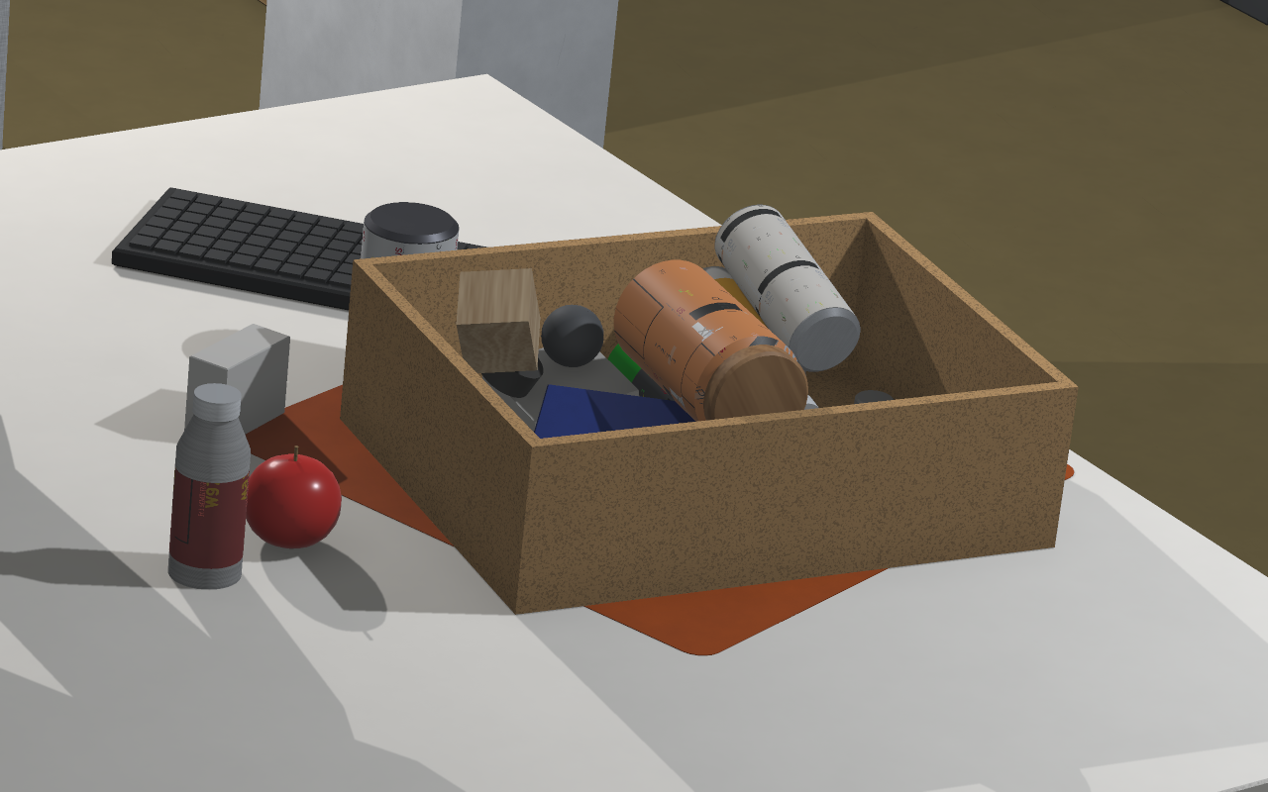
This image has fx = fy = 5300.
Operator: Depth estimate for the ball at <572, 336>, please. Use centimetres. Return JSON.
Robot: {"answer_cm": 359}
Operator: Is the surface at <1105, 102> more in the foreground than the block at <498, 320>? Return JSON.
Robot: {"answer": false}
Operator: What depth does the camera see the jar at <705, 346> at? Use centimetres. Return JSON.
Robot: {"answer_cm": 347}
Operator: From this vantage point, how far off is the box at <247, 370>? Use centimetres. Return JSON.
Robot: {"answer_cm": 359}
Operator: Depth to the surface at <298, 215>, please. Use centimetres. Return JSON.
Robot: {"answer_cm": 393}
